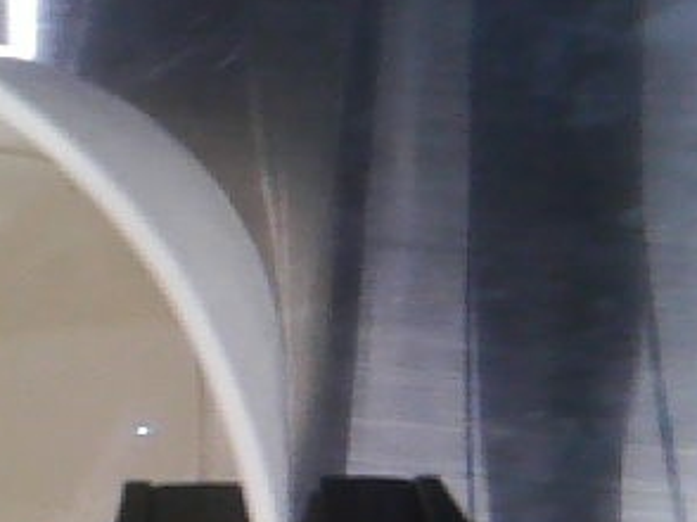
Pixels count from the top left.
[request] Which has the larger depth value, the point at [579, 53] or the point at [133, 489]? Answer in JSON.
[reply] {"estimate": "point at [579, 53]"}
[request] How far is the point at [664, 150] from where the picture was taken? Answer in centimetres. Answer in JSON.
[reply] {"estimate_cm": 23.6}
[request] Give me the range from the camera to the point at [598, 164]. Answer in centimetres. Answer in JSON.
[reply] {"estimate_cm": 23.4}
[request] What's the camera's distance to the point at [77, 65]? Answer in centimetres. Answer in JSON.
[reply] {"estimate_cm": 23.3}
